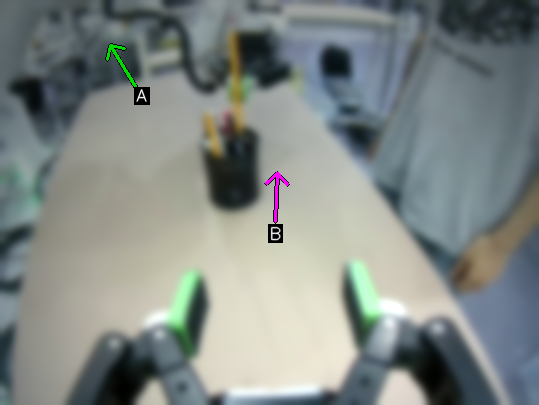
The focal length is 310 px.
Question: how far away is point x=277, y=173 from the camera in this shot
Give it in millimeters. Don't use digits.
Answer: five hundred twelve millimetres

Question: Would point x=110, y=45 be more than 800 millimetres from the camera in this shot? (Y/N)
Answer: Y

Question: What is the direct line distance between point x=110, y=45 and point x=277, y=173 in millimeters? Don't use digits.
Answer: two thousand forty-nine millimetres

